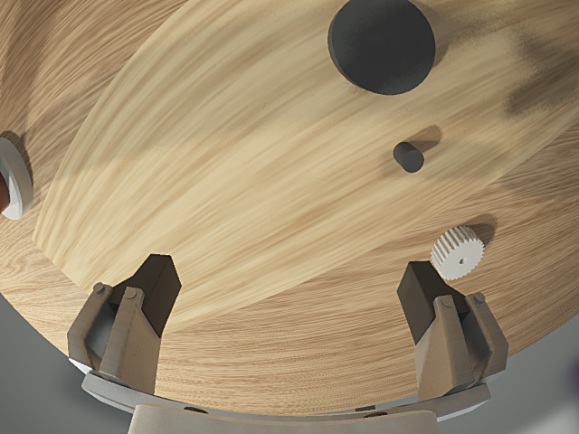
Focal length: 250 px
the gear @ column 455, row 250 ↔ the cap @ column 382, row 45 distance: 16.1 centimeters
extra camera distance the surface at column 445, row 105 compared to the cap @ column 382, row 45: 2.9 centimeters
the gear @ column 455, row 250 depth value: 17.5 centimeters
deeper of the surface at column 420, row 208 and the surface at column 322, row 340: the surface at column 322, row 340
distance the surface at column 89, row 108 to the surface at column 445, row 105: 24.1 centimeters
